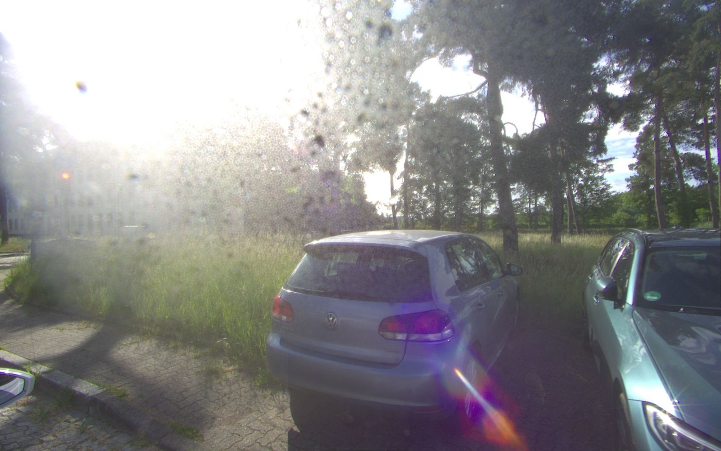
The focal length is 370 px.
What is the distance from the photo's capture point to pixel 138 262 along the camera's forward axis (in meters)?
6.55

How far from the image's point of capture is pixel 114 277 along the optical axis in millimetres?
6892

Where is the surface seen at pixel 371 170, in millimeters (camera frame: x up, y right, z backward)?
(3349, 628, -20758)

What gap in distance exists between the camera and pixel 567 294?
5.55 metres

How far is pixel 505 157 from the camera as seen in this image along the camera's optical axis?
10217 mm

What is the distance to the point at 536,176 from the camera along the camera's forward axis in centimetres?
731

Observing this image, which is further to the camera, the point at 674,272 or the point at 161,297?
the point at 161,297

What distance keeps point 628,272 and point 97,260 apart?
30.5 feet

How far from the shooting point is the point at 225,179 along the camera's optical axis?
26.5 meters

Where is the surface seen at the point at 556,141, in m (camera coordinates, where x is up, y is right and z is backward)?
(1.72, 3.83, -7.21)

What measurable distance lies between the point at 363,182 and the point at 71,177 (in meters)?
62.3

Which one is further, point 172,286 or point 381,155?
point 381,155

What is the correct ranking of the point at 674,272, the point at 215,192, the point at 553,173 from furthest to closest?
the point at 215,192 > the point at 553,173 > the point at 674,272

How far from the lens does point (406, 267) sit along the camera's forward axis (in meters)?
2.86

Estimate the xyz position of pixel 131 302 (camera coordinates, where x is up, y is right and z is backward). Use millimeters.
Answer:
(-1020, -3469, -5587)

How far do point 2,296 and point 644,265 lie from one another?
11.7 meters

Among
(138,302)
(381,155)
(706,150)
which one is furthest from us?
(706,150)

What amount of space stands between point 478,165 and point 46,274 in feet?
147

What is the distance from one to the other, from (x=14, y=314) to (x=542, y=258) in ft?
41.6

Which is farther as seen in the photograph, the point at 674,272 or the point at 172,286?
the point at 172,286

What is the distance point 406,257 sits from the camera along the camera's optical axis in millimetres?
2721

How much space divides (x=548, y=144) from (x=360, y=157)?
1409 cm

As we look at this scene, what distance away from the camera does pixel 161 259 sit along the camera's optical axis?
6814 mm
